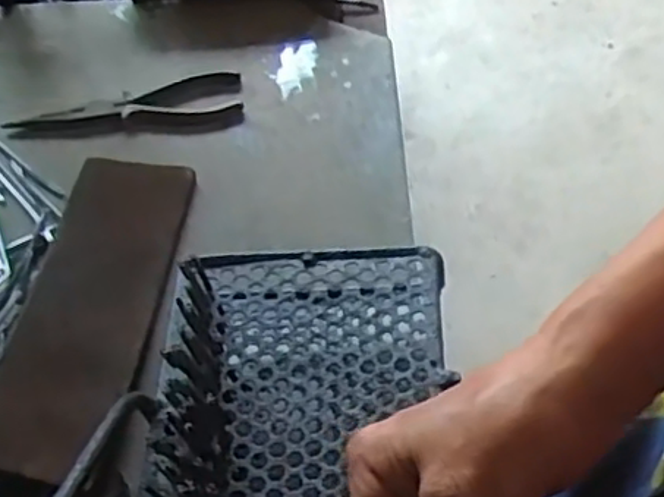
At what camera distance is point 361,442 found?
31.9 centimetres

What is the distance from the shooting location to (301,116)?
0.65m

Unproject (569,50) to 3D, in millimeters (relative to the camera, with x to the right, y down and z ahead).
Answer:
(409, -341, 1418)

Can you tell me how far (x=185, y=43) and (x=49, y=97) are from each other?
134 millimetres

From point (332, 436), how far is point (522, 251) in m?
0.85

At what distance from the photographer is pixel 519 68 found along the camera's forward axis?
140.4 cm

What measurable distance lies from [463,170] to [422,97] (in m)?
0.18

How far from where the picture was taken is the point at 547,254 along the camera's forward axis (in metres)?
1.19

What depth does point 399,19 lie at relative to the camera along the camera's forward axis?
1.53 metres

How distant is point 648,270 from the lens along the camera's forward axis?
0.30 meters

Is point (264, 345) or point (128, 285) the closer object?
point (264, 345)

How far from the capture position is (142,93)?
26.38 inches

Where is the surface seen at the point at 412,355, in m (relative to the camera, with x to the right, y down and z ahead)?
(0.041, 0.054, 0.417)

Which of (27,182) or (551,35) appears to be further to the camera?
(551,35)

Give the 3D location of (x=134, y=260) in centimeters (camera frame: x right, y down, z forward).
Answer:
(-13.6, 0.8, 56.8)

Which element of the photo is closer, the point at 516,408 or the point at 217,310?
the point at 516,408

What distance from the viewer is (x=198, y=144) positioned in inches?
25.16

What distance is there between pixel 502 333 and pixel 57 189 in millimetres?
661

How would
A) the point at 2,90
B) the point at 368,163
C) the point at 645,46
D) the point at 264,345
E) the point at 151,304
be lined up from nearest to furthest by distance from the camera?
the point at 264,345
the point at 151,304
the point at 368,163
the point at 2,90
the point at 645,46

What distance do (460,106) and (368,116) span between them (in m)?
0.77

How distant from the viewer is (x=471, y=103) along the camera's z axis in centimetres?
138.0

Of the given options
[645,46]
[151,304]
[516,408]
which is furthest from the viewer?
[645,46]

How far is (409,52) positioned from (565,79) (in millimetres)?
277
